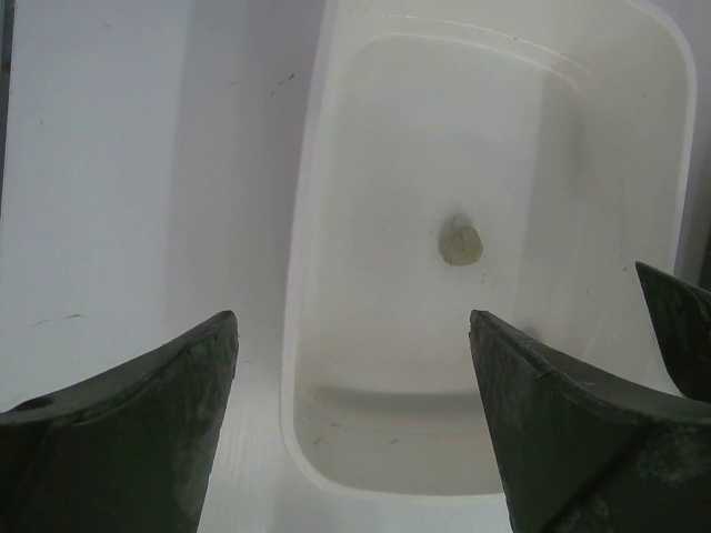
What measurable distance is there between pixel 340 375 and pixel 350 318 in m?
0.05

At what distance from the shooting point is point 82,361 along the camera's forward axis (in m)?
0.30

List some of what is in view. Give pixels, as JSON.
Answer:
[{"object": "white tray", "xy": [306, 278]}]

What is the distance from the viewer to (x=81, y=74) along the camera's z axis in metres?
0.29

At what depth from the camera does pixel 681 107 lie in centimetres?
30.7

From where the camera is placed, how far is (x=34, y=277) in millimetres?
292

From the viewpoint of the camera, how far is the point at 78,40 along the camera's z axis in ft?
0.93

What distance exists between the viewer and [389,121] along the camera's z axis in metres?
0.34

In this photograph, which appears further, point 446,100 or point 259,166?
point 446,100

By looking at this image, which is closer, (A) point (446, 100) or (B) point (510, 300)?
(A) point (446, 100)

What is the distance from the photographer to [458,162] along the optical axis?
0.35m

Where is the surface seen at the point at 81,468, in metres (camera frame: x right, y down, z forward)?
(-0.043, 0.031, 0.066)

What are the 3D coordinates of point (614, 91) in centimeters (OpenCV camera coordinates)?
(20.9, -14.4, 34.9)

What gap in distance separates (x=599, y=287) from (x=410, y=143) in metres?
0.20

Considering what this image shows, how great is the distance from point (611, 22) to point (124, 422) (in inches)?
15.12

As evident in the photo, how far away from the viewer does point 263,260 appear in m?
0.32

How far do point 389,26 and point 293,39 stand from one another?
0.238ft

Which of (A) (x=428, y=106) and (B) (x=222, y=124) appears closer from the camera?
(B) (x=222, y=124)
